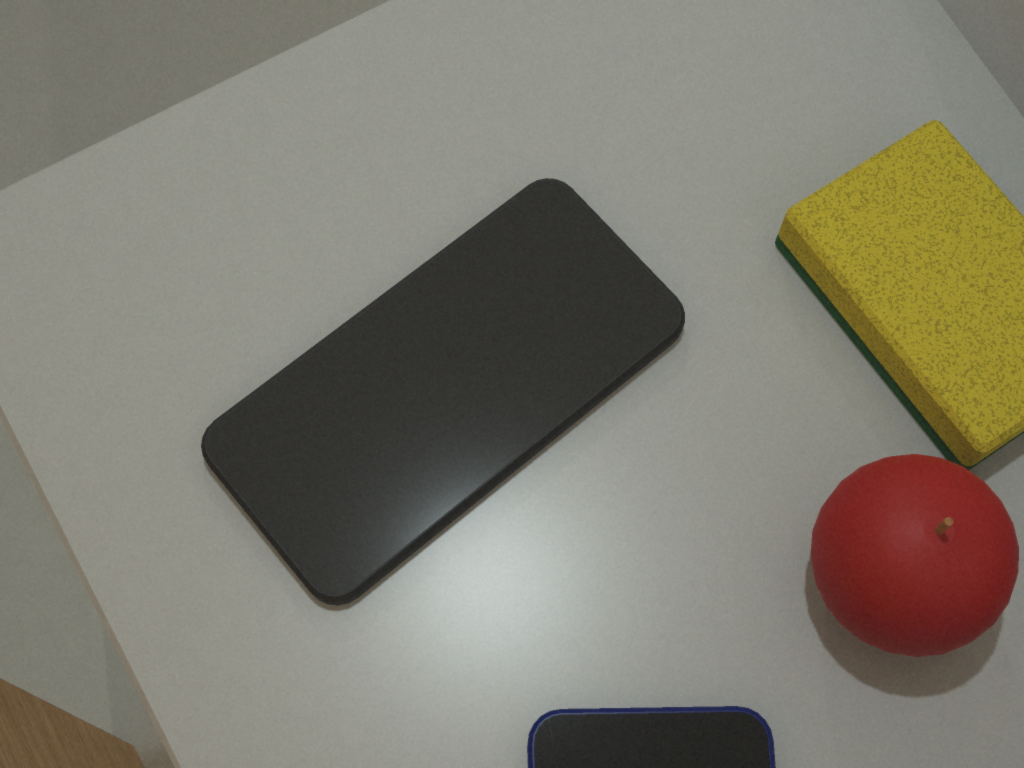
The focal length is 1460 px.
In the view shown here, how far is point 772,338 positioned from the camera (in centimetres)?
50.4

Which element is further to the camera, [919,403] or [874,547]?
[919,403]

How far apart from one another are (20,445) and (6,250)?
74 mm

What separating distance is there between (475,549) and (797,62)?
0.22 meters

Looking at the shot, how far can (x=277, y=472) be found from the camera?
0.48 m

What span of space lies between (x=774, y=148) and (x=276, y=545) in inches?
8.97

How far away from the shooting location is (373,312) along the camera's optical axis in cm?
49.8

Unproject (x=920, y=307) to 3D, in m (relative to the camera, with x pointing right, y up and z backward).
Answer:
(0.135, 0.025, -0.482)

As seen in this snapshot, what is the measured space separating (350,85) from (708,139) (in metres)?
0.13

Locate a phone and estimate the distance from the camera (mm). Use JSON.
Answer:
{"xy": [441, 389], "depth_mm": 488}

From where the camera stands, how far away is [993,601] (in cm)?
42.5

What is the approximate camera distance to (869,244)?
490 millimetres

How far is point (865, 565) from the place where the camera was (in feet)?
1.40

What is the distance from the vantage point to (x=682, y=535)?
47.9cm

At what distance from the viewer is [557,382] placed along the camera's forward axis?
489 mm

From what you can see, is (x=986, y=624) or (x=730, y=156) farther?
(x=730, y=156)

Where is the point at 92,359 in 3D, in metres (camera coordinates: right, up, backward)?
(-0.144, 0.008, -0.500)

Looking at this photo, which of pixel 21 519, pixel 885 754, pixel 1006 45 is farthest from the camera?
pixel 21 519
